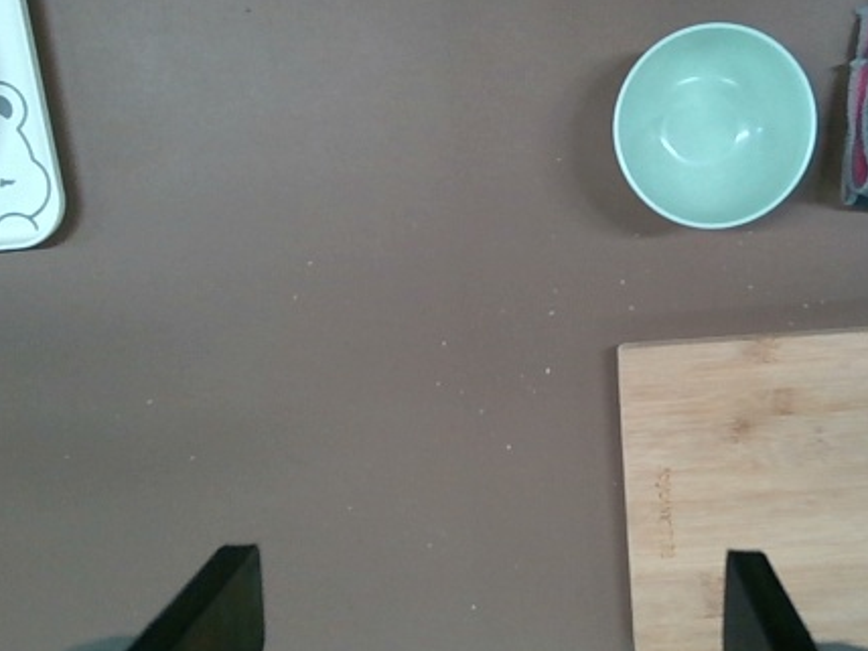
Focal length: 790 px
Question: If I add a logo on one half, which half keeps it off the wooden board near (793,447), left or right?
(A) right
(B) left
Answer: B

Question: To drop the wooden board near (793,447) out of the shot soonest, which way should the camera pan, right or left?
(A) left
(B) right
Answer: A

